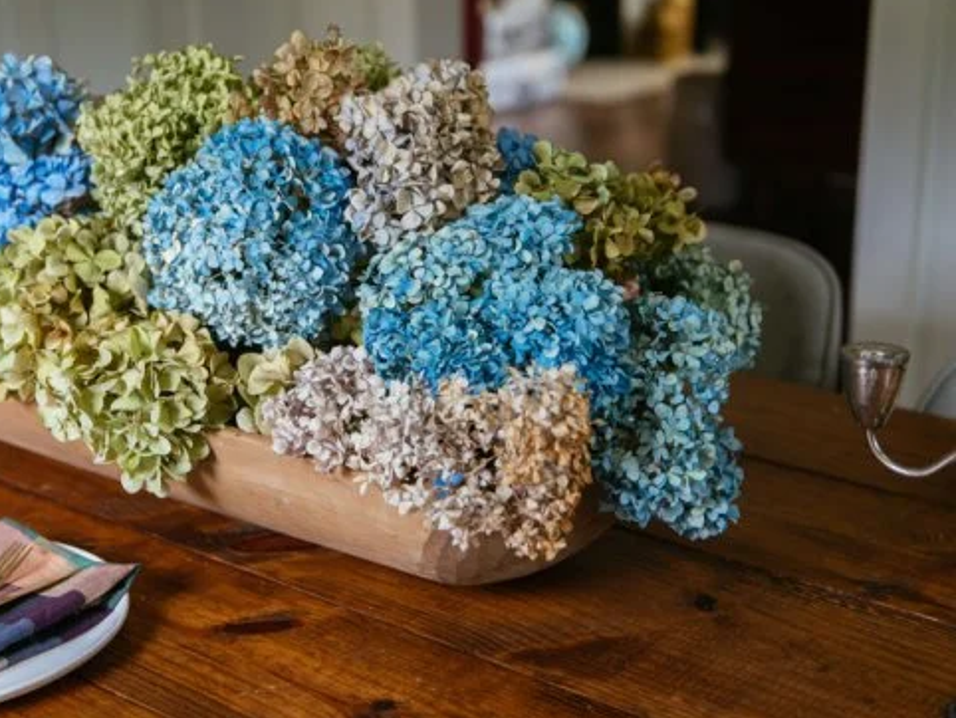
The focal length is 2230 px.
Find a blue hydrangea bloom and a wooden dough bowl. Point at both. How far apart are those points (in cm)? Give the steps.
Blue hydrangea bloom: at (681, 399), depth ≈ 142.4 cm
Wooden dough bowl: at (246, 484), depth ≈ 153.2 cm
Offset across the image ≈ 28.8 cm
Depth offset = 153.2 - 142.4 = 10.8 cm
Distance = √(offset across the image² + depth offset²) = √(28.8² + 10.8²) = 30.8 cm
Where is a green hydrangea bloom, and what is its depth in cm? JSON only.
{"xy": [139, 395], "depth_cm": 150.2}
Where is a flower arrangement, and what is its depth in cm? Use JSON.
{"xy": [316, 290], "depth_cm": 148.3}
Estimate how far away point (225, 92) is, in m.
1.60
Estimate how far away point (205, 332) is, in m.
1.52
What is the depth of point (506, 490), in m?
1.36
